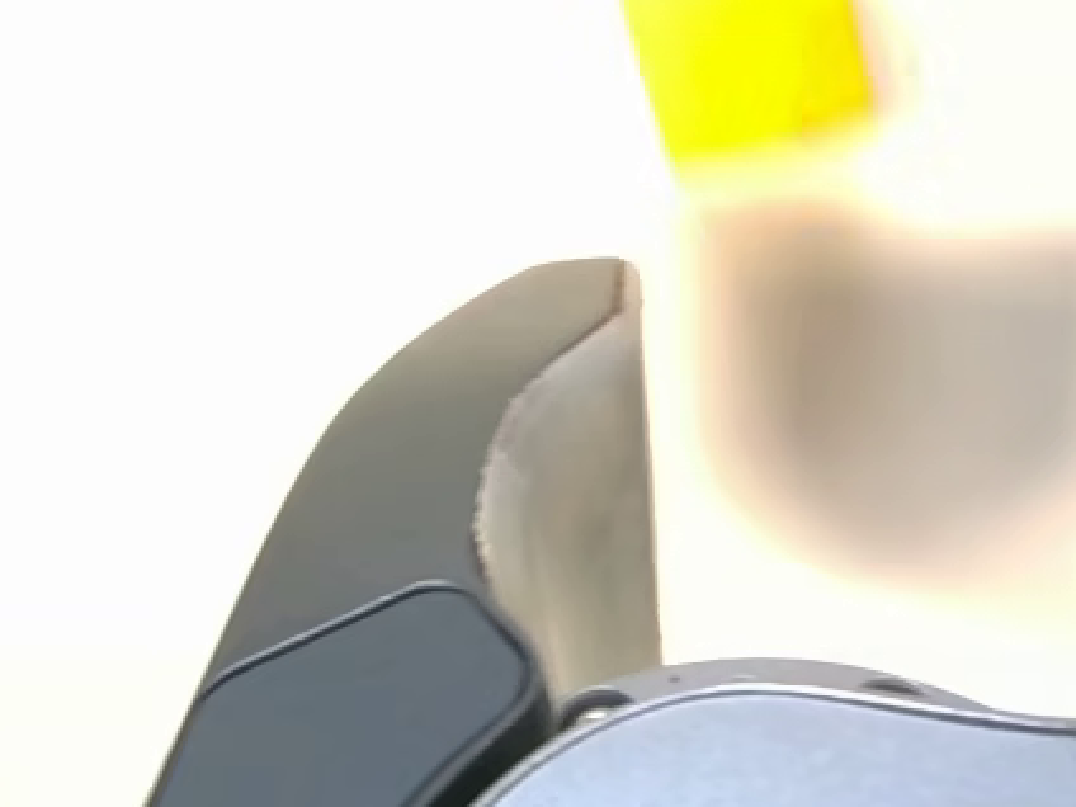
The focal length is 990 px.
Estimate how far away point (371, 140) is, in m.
0.232
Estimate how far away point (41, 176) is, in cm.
24.2
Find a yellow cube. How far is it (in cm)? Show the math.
Pixel: (747, 36)
Edges: (643, 75), (855, 15)
Apparent size = √((855 - 643)² + (75 - 15)²) = 220 px
Real size ≈ 4.7 cm
Depth = focal length · real size / apparent size = 990 · 4.7 / 220 = 21.1 cm
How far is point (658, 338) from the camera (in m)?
0.244
